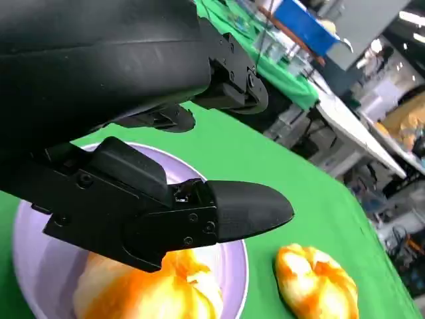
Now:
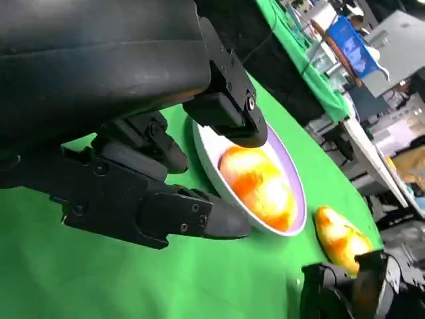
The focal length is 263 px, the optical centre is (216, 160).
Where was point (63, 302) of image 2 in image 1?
out of view
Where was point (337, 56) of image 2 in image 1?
[291, 38]
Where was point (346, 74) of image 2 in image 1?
[307, 54]
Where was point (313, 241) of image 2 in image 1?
[274, 306]
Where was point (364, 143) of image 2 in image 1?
[345, 122]
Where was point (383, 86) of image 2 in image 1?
[349, 57]
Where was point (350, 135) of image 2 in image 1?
[326, 119]
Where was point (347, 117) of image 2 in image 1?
[318, 101]
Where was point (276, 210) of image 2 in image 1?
out of view
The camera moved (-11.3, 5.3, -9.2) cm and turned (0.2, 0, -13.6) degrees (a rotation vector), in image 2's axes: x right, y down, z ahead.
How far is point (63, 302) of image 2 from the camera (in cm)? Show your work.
Same point in image 1: out of view, so can't triangulate
Estimated depth ≈ 12.7 cm
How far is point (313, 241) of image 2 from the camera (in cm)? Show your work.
Same point in image 1: (274, 306)
Lens distortion: small
With the camera's turn undone = (274, 306) rotated by (-0.2, 0, 13.6) degrees = (238, 317)
Shift in y = 317 - 241 = 76 px
Pixels from centre = 317 - 160 = 157 px
Depth = (focal length * move down - pixels from centre * move ahead) / shift = (263 * 5.3 - 157 * (-9.2)) / 76 = (1393.9 - (-1444.4)) / 76 = 2838.3 / 76 = 37.3 cm
